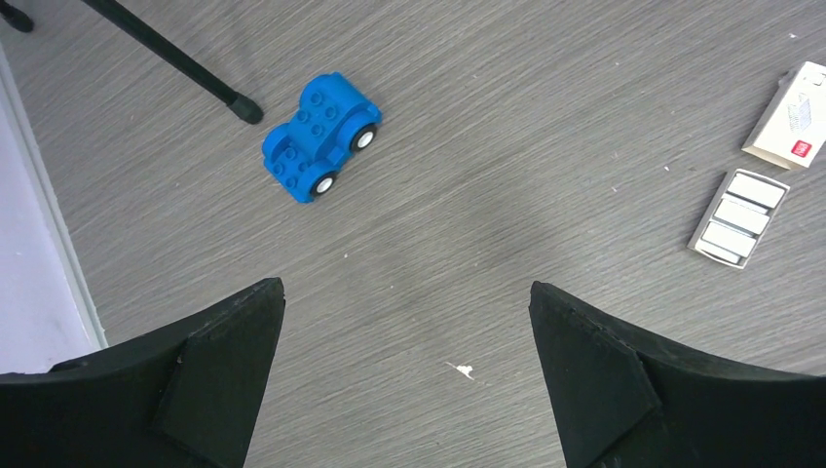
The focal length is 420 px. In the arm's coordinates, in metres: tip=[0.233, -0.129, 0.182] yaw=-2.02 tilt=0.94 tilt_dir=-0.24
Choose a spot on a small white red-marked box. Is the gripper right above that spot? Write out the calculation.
Small white red-marked box: at (787, 136)
Where the gripper would land: (469, 268)
Error right in the image ≈ 0.191 m
Error up in the image ≈ 0.079 m
Image right, in the arm's axes = (cos(yaw), sin(yaw)) = (cos(-2.02), sin(-2.02)) = (-0.434, -0.901)
Image up, in the arm's axes = (-sin(yaw), cos(yaw)) = (0.901, -0.434)
Move = error right × image right + error up × image up = 0.191 × (-0.434, -0.901) + 0.079 × (0.901, -0.434) = (-0.012, -0.206) m
New position = tip + move = (0.233, -0.129) + (-0.012, -0.206) = (0.221, -0.335) m
Length of the move = √((-0.012)² + (-0.206)²) = 0.206 m
Lined up (within 0.02 m)? 0.206 ≥ 0.02, so no
